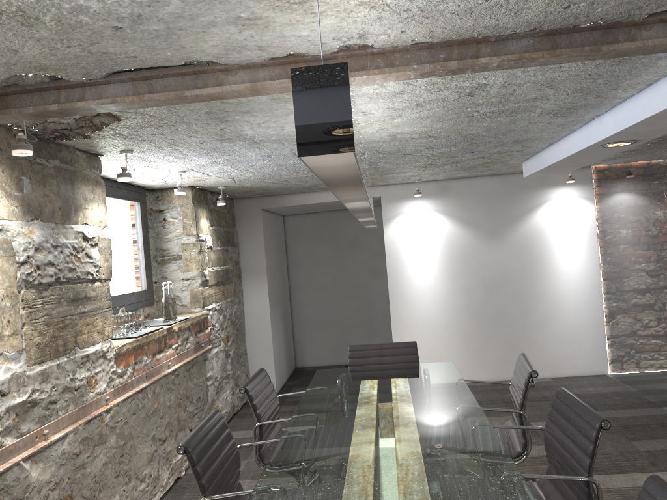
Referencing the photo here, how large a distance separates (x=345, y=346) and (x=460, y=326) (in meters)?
1.94

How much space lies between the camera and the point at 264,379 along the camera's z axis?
3.36 meters

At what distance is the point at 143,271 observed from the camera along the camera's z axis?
183 inches

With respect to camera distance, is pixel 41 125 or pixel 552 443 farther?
pixel 41 125

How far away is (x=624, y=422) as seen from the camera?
4.45 meters

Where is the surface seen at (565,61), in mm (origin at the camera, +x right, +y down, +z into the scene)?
(758, -617, 1891)

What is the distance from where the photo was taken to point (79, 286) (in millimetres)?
2942

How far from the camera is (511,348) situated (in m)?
6.02

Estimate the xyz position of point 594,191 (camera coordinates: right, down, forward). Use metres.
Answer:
(2.67, -0.60, 5.92)

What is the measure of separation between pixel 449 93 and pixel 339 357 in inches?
215

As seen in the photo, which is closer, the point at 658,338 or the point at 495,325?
the point at 658,338

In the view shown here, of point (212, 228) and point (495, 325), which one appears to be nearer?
point (212, 228)

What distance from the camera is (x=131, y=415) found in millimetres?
3379

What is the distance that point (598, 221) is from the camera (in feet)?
19.3

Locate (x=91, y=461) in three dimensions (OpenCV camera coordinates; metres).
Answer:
(-1.21, 1.06, 2.89)

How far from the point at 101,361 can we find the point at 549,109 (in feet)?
8.92

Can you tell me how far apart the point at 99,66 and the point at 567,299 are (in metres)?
5.33

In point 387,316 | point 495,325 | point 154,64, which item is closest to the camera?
point 154,64

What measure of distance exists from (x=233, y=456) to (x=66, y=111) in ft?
5.09

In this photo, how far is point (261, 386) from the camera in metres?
3.25

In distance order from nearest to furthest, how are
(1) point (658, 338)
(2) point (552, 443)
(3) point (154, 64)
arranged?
(3) point (154, 64) < (2) point (552, 443) < (1) point (658, 338)

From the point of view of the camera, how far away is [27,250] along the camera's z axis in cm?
252

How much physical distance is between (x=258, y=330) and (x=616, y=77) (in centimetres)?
457
